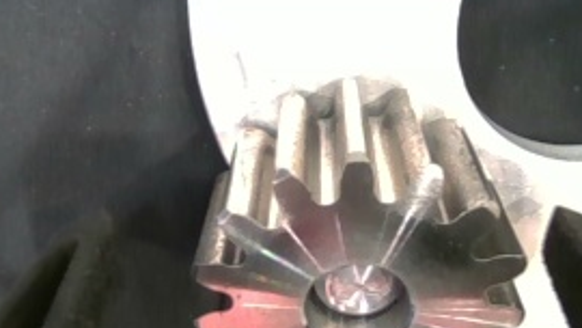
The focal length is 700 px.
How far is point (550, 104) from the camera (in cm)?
12.6
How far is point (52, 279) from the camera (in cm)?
11.1
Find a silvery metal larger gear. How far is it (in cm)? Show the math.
Pixel: (358, 247)
Edge pixels: (199, 251), (522, 251)
Size in the image = 522 - 199 = 323 px
Real size ~ 4.6 cm
Distance from the camera = focal length * real size / size in the image = 700 * 4.6 / 323 = 10.0 cm
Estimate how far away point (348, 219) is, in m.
0.097
